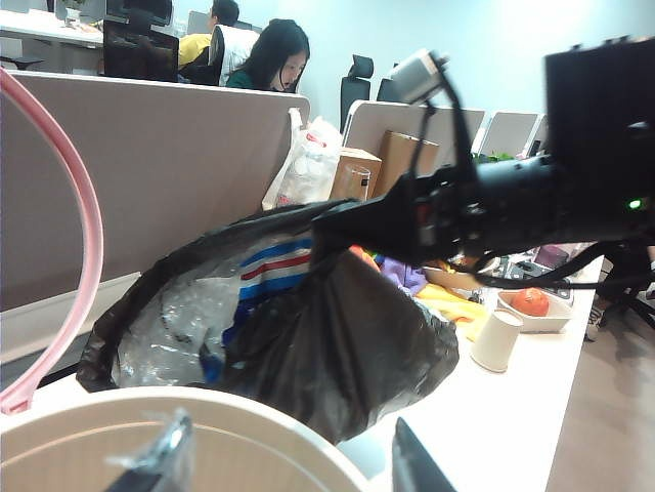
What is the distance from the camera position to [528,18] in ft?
13.687

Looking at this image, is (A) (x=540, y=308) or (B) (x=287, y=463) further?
(A) (x=540, y=308)

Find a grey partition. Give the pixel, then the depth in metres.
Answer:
(175,174), 0.772 metres

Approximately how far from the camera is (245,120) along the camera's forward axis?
0.848 m

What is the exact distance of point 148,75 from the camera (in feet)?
10.352

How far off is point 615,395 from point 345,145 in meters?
2.052

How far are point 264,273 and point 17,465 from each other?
20.1 centimetres

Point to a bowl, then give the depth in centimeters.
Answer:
[544,323], 103.0 centimeters

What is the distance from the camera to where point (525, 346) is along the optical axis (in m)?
0.974

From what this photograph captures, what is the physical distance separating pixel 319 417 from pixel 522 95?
457.6 cm

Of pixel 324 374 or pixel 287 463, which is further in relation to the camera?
pixel 324 374

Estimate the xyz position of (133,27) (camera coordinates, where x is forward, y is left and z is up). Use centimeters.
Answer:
(304.3, 132.1, 143.5)

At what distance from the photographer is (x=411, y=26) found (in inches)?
178.92

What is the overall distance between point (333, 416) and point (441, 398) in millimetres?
418

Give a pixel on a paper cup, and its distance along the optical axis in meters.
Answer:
[496, 341], 0.846 meters

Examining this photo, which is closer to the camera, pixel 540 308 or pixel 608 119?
pixel 608 119

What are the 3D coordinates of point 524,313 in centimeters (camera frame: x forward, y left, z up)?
(102.2, -41.3, -14.4)

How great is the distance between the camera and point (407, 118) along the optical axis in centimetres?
146.8

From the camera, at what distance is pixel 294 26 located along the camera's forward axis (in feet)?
6.493

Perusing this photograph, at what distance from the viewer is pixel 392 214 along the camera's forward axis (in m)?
0.292
